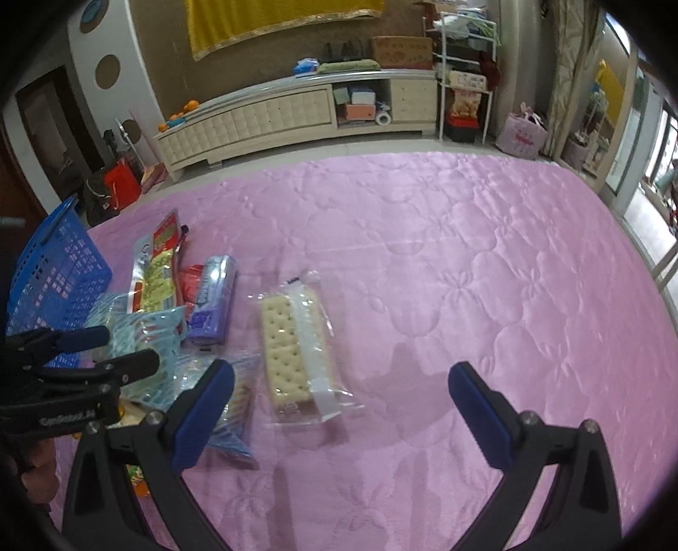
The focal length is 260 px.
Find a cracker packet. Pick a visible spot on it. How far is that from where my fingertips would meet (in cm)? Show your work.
Where the fingertips would meet: at (342, 360), depth ~ 12.9 cm
Cracker packet: at (307, 391), depth ~ 14.9 cm
Forward = object depth - fingertip depth = 14.9 - 12.9 = 2.0 cm
Right of the fingertips ~ -2.1 cm
Down from the fingertips ~ 2.6 cm
Distance = sqrt(forward**2 + right**2 + down**2) = sqrt(2.0**2 + (-2.1)**2 + 2.6**2) = 3.9 cm
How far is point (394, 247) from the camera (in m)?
0.22
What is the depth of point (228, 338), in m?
0.18
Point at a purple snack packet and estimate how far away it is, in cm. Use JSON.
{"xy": [208, 324], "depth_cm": 17.2}
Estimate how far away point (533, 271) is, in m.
0.19
